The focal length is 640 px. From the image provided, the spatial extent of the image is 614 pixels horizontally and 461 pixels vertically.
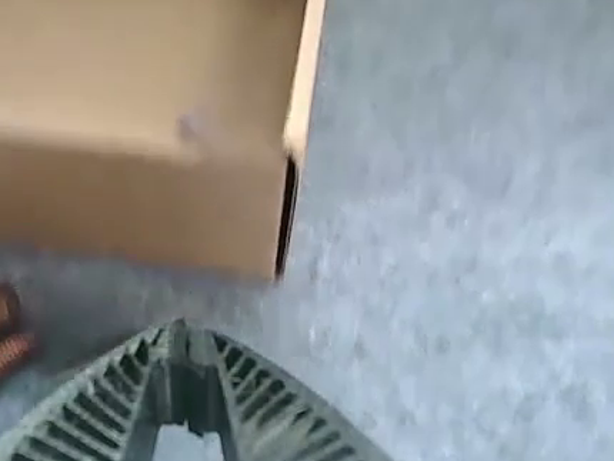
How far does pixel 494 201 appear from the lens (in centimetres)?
24.8

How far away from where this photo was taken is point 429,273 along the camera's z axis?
0.751 feet

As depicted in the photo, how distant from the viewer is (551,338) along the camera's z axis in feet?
0.72

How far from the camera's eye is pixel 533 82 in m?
0.29

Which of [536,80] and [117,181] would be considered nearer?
[117,181]

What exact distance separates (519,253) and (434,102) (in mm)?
76

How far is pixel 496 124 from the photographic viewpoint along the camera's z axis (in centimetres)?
27.0

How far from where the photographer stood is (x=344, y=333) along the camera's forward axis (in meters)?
0.21

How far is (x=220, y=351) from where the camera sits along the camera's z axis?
0.11 meters

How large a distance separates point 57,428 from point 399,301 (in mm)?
146

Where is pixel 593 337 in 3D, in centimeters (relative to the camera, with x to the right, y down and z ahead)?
(9.5, 3.6, 22.1)

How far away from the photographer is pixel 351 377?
0.21 metres

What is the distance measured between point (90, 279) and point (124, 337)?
0.03 metres

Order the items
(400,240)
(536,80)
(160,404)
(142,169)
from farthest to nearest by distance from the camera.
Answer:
(536,80) > (400,240) > (142,169) > (160,404)

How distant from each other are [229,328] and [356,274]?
4.8cm

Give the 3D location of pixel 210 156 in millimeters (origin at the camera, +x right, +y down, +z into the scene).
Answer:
(-25, -19, 163)

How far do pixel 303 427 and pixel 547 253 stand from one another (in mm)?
167

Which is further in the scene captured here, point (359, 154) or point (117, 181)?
point (359, 154)

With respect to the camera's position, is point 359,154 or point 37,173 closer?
point 37,173

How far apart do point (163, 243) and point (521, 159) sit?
0.15 m

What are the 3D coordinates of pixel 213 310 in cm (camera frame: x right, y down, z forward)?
(-3.1, 2.7, 21.5)

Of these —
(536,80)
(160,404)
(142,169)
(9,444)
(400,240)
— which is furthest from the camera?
(536,80)

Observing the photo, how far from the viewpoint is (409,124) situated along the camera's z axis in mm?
265
